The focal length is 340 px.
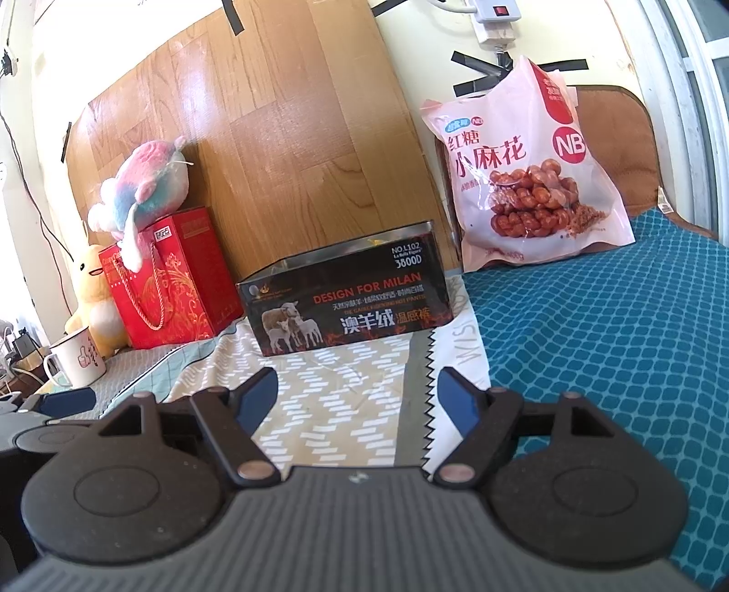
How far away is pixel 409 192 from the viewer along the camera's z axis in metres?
0.467

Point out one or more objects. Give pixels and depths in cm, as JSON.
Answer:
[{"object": "teal quilt", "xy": [615, 346], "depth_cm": 17.3}, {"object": "tin", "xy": [346, 301], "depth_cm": 30.8}, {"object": "pink snack bag", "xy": [529, 173], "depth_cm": 31.1}, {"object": "brown cushion", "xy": [615, 132], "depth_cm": 35.5}]

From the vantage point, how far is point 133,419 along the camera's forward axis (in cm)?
7.1

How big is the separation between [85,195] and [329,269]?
2.243 feet

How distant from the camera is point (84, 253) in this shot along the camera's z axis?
486 mm

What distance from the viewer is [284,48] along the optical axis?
0.407m

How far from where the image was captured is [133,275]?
1.550 feet

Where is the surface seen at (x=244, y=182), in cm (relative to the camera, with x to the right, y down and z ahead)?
(-17.8, -17.7, 49.6)

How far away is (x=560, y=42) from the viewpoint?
33.7 centimetres

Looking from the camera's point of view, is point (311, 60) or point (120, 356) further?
point (120, 356)

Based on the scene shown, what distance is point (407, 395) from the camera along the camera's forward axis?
0.213m

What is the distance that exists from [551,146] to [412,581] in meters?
0.384

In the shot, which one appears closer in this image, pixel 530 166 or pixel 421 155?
pixel 530 166

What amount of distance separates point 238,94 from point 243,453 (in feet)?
1.775

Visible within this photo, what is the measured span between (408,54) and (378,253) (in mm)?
333

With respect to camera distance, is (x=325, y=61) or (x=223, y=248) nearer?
(x=325, y=61)

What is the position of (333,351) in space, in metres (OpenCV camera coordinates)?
(-0.022, 0.053, 0.311)

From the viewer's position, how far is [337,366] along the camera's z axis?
0.283 meters
